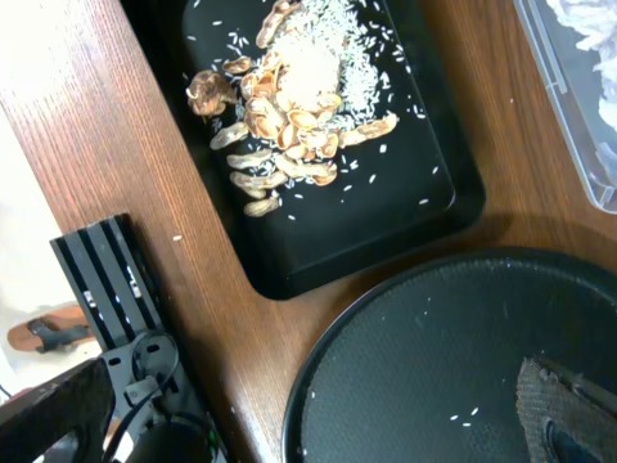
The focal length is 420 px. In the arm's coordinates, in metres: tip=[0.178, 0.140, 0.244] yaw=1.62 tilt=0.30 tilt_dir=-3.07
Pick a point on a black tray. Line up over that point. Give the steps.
Black tray: pixel (298, 252)
Spot straight below the gripper: (319, 226)
Offset right in the picture ≈ -0.017 m
Offset up in the picture ≈ -0.022 m
Picture right, in the arm's axes = (cos(yaw), sin(yaw)) = (cos(1.62), sin(1.62)) = (-0.049, 0.999)
Picture up, in the arm's axes = (-sin(yaw), cos(yaw)) = (-0.999, -0.049)
Move = offset right × picture right + offset up × picture up = -0.017 × (-0.049, 0.999) + (-0.022) × (-0.999, -0.049) = (0.023, -0.016) m
Target = tip + move = (0.178, 0.140) + (0.023, -0.016) = (0.201, 0.124) m
Distance to move = √(0.023² + (-0.016)²) = 0.028 m
Lined up before the move (within 0.02 m)? 0.028 ≥ 0.02, so no
